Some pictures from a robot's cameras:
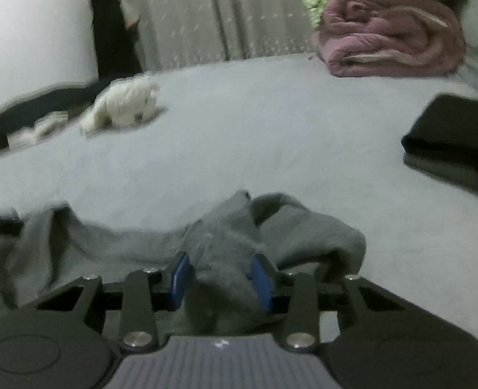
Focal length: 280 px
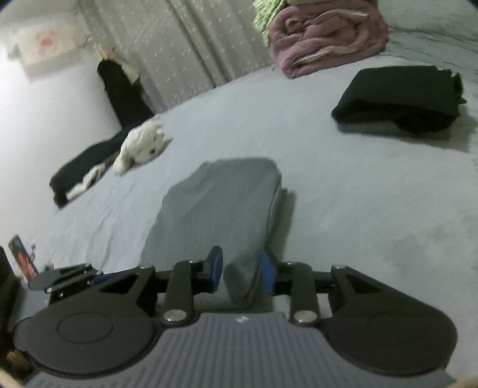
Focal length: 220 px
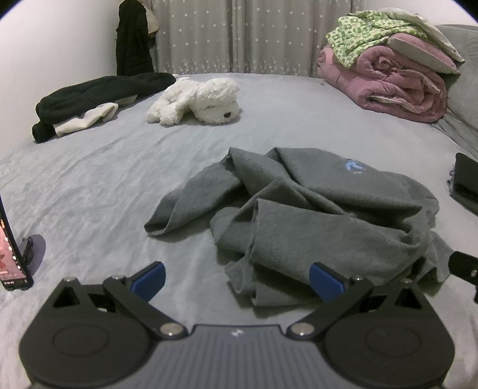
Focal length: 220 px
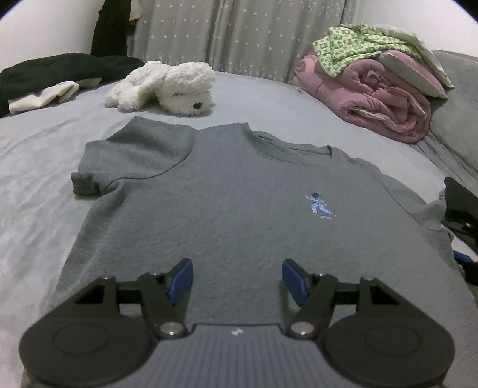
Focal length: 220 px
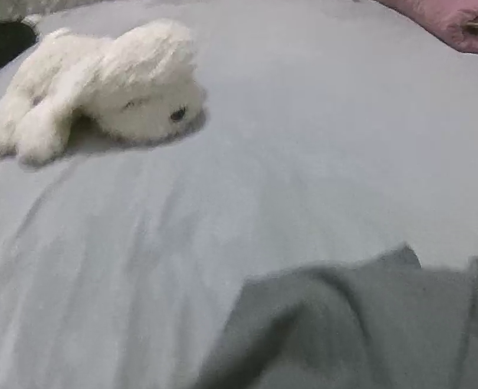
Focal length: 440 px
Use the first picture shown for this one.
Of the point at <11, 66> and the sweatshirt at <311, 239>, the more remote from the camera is the point at <11, 66>.
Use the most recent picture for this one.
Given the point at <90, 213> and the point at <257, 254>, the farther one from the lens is the point at <90, 213>.
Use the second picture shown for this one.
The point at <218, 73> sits 213 cm from the camera.
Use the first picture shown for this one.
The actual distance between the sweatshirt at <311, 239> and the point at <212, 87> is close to 82 cm.
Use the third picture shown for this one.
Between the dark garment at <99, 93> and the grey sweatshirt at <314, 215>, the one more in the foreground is the grey sweatshirt.
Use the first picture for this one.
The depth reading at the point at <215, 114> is 59 cm.
